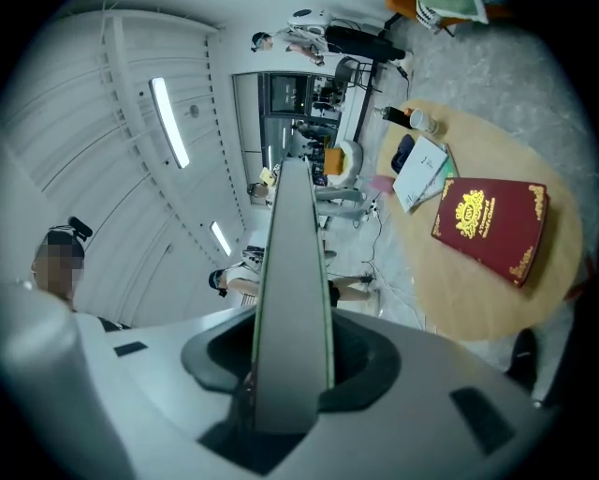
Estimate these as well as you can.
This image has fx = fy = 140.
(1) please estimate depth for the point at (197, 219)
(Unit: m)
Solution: 2.547 m
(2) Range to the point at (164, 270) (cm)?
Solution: 184.5 cm
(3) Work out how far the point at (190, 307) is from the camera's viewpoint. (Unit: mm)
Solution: 2525 mm
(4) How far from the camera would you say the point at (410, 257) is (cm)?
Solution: 43.3 cm
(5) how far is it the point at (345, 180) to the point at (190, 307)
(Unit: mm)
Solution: 4081 mm
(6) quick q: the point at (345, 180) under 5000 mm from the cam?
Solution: Yes
